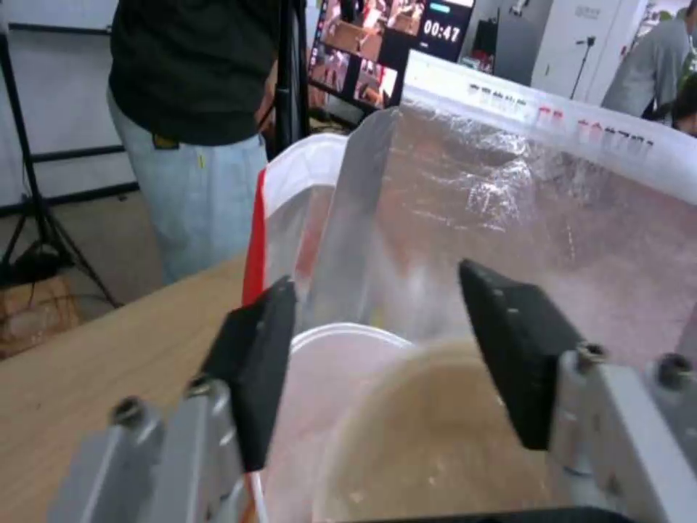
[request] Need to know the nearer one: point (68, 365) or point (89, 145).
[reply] point (68, 365)
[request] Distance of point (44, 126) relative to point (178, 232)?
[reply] 2.00 m
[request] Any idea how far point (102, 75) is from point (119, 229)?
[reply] 0.73 m
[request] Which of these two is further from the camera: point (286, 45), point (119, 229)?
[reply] point (119, 229)
